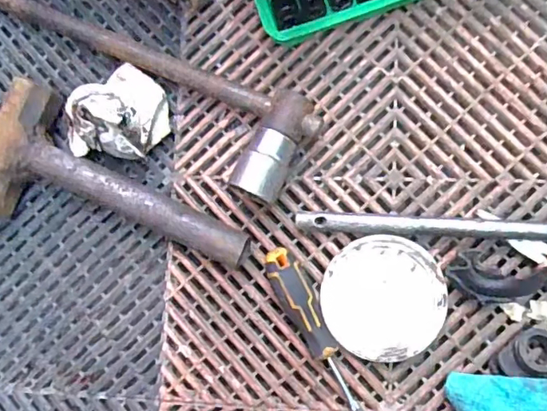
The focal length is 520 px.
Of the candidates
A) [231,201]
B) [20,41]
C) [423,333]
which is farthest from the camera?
[20,41]

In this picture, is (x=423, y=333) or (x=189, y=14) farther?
(x=189, y=14)

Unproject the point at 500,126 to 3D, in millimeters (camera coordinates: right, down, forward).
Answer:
(197, -68, 444)

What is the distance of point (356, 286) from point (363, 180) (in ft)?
0.310

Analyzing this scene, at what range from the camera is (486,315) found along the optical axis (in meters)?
0.428

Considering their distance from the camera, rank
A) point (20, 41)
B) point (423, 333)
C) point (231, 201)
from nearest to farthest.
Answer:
point (423, 333) < point (231, 201) < point (20, 41)

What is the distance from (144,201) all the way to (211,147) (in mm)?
83

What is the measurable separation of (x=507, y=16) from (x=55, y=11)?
1.364 ft

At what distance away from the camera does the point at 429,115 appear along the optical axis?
1.496 ft

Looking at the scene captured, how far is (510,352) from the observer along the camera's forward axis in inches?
15.93

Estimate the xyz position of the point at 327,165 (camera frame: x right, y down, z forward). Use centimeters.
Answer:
(4.9, -3.6, 46.6)

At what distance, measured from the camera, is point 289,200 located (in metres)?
0.465

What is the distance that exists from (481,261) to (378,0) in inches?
9.57

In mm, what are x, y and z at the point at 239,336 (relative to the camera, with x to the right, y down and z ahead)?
(-30, 115, 455)

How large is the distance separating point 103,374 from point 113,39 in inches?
11.91

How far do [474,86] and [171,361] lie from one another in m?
0.361

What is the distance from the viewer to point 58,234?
49.8 centimetres

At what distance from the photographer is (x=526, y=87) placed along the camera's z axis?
1.456ft

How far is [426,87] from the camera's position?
45.9 cm

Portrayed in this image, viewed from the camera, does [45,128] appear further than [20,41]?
No

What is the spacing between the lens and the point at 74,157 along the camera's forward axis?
473 mm

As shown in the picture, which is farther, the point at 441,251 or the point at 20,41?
the point at 20,41

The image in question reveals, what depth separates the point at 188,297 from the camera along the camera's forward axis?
46.8cm
